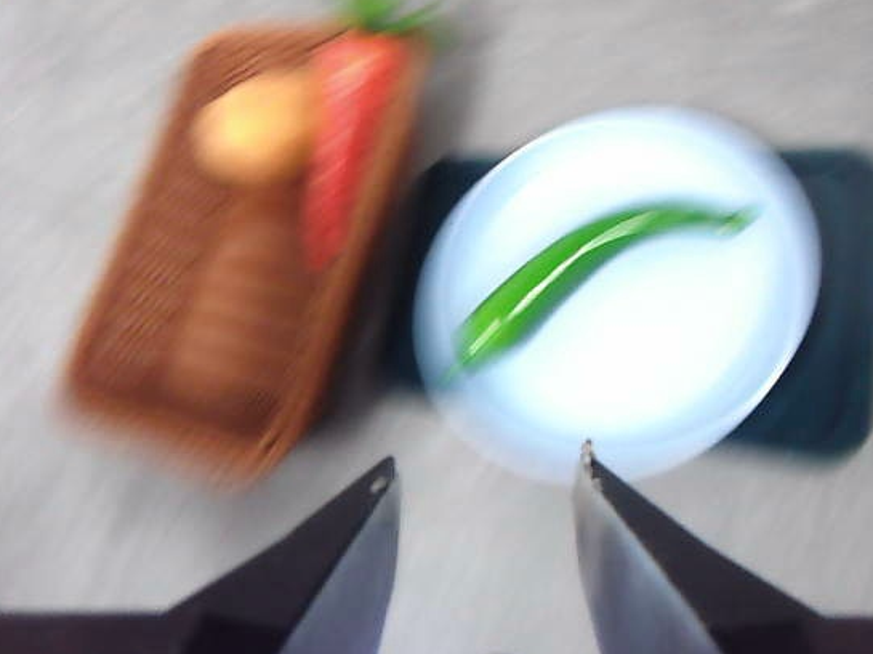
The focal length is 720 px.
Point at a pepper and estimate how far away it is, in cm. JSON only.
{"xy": [510, 314], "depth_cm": 37.9}
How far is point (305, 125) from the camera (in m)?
0.443
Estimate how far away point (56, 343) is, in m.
0.559
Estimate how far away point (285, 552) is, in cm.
9.2
